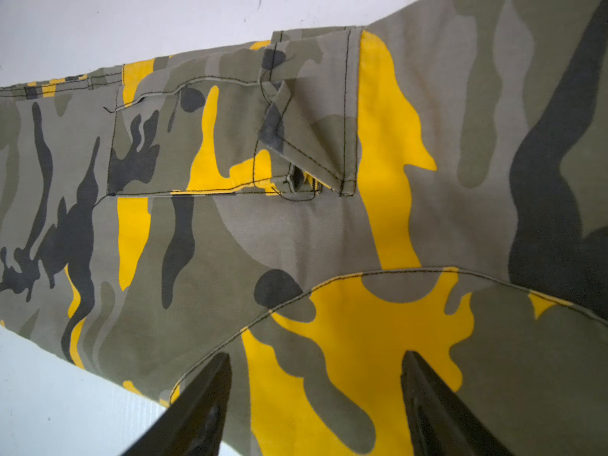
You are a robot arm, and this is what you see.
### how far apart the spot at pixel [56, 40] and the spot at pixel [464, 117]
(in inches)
roughly 15.7 inches

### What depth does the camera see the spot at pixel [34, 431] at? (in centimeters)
roughly 23.3 centimeters

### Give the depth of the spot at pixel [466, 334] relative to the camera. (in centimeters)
roughly 12.7 centimeters

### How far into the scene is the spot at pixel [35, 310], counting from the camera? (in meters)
roughly 0.238 meters

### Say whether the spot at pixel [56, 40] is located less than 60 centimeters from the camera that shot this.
yep

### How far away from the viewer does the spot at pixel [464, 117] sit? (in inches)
roughly 4.8 inches

